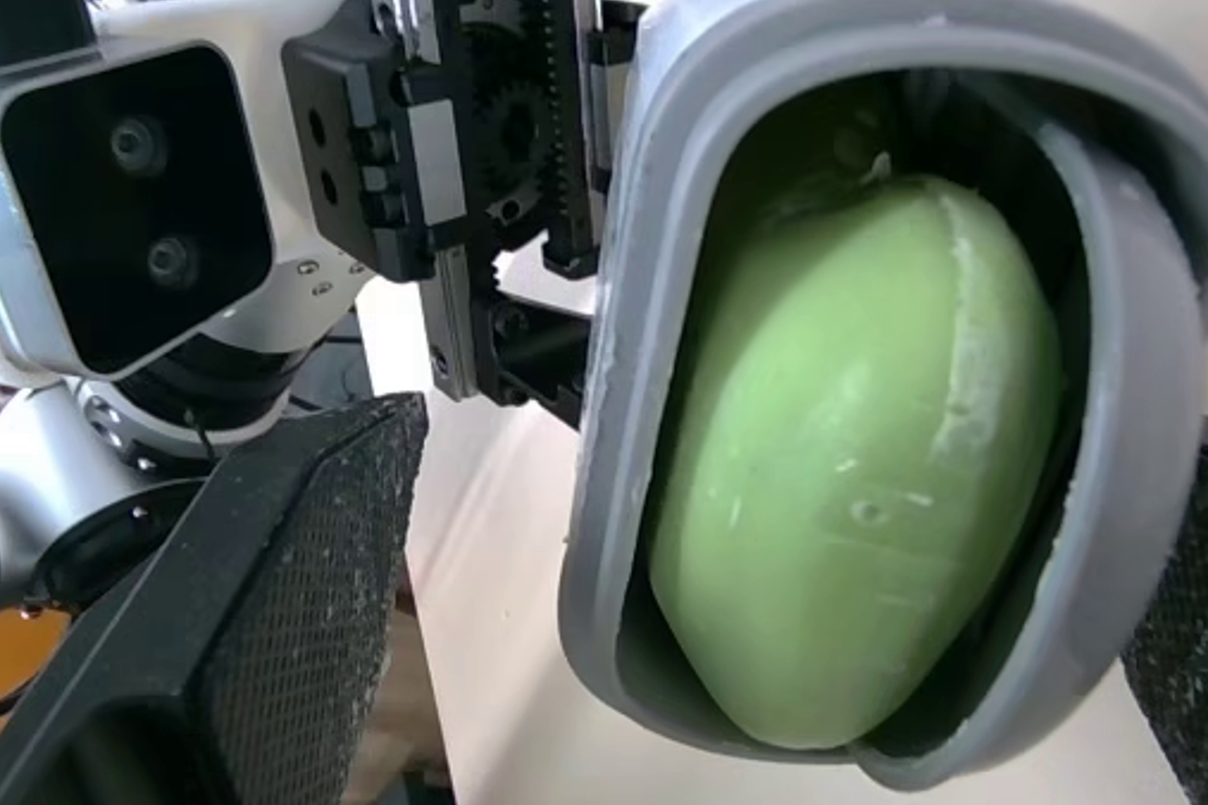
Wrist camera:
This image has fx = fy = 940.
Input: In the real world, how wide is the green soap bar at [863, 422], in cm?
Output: 2.5 cm.
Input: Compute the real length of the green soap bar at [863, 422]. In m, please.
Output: 0.042 m.
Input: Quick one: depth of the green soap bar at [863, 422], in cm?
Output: 5.8 cm.
